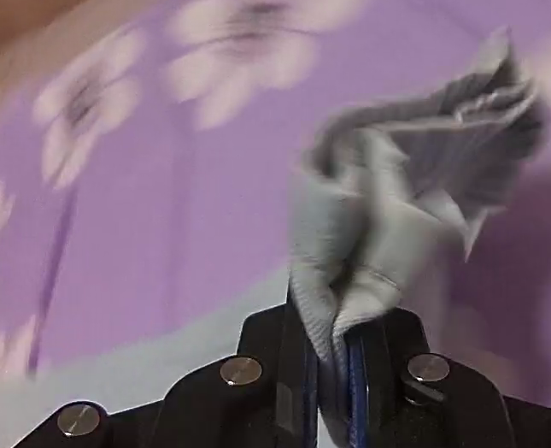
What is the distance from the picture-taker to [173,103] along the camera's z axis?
1.759ft

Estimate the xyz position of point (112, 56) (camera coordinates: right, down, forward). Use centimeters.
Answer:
(-22.5, -21.9, 66.7)

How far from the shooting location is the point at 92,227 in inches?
19.19

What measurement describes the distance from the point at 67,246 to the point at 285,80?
26.6 centimetres

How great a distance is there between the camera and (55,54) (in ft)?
3.40

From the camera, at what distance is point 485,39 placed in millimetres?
331

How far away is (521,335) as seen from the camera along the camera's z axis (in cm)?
18.9

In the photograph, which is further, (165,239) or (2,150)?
(2,150)

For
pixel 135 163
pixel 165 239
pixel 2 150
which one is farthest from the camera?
pixel 2 150

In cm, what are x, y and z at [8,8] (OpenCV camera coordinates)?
(-83.5, -61.5, 137.5)

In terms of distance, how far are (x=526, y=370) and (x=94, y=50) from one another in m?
0.70

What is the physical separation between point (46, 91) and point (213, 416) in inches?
29.81

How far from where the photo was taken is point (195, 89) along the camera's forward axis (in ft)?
1.73

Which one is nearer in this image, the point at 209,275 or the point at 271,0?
the point at 209,275

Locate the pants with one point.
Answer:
(389, 222)

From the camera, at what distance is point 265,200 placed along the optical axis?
0.36 metres

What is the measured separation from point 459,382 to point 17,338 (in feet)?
1.43

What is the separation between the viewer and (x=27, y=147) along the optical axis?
73.3 centimetres
